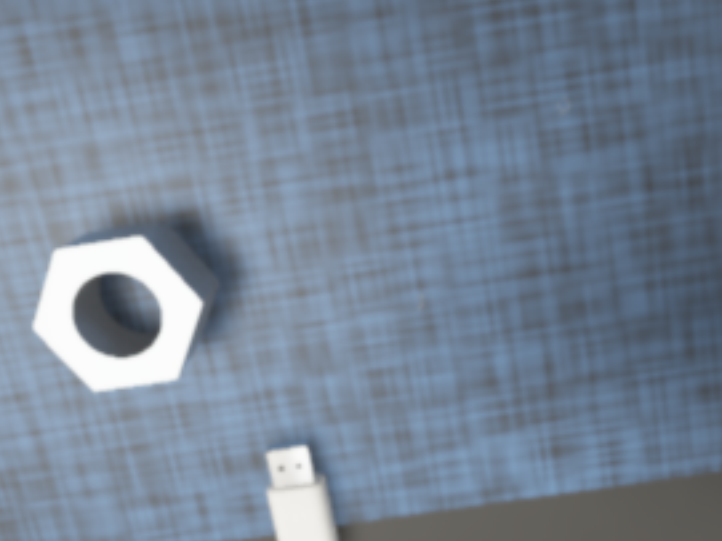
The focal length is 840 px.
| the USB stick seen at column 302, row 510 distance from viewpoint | 245 mm. |
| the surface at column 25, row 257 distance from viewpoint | 240 mm. |
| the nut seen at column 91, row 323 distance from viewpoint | 232 mm. |
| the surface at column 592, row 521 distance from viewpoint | 252 mm. |
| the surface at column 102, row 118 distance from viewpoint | 228 mm. |
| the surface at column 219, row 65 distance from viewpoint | 222 mm. |
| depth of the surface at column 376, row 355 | 241 mm. |
